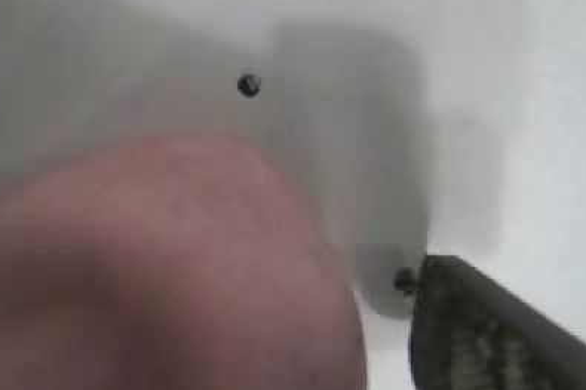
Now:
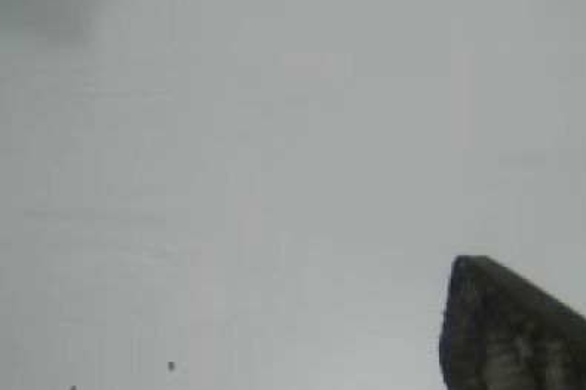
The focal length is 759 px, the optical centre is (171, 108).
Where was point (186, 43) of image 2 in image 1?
out of view
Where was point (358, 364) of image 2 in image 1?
out of view
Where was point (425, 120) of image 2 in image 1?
out of view
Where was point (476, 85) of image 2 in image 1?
out of view
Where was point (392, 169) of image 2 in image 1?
out of view
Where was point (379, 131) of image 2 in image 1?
out of view
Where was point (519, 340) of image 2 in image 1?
on the gripper
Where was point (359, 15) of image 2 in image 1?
out of view
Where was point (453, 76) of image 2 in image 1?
out of view
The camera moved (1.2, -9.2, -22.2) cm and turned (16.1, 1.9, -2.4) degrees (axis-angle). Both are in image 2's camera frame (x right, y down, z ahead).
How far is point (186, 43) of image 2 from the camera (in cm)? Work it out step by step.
Same point in image 1: out of view, so can't triangulate
Estimated depth: about 37.8 cm
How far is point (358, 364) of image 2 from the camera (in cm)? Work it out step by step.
Same point in image 1: out of view, so can't triangulate
Estimated depth: about 36.4 cm
